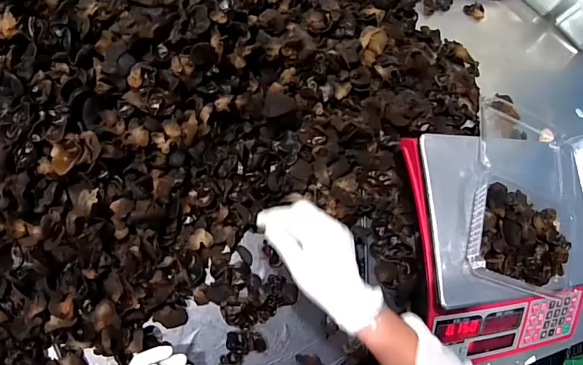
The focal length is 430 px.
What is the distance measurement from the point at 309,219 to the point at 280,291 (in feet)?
0.432

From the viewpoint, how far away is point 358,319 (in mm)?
405

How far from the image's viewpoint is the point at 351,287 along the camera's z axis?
42.1cm

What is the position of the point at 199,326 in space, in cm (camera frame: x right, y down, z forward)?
(-11.5, 18.0, 51.1)

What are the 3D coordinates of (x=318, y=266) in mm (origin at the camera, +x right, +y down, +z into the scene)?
(27, 84, 426)

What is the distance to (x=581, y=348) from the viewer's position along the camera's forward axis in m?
0.618

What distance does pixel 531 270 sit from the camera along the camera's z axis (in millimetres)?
467

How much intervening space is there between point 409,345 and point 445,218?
0.179 m

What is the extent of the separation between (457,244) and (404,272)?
0.103 metres

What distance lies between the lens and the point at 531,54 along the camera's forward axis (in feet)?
2.656

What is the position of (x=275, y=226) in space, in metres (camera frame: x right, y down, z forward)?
(-0.016, 0.045, 0.446)

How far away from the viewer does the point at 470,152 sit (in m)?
0.536

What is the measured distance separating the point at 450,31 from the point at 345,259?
1.790ft

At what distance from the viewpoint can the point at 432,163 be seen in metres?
0.523

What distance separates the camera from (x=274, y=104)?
0.540 meters

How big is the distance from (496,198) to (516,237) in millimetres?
56

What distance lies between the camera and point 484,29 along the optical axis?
0.782 m
